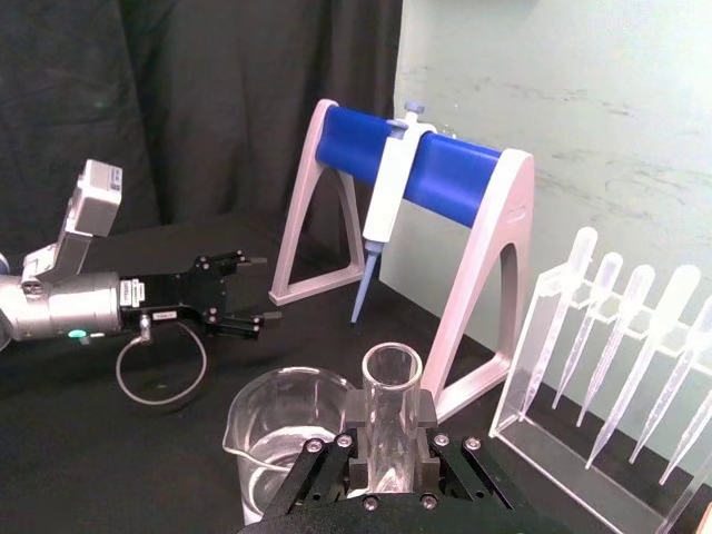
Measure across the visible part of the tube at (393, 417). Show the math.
Real size ≈ 1.6 cm
Edges: (366, 417), (417, 417)
Apparent size = 417 − 366 = 51 px
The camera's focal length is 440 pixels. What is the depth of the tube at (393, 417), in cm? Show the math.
Distance = focal length × real size / apparent size = 440 × 1.6 / 51 = 13.8 cm
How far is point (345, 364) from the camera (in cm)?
53.2
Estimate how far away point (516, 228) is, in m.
0.390
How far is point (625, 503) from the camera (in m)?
0.386
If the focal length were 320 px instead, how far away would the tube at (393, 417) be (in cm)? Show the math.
Distance = focal length × real size / apparent size = 320 × 1.6 / 51 = 10.0 cm
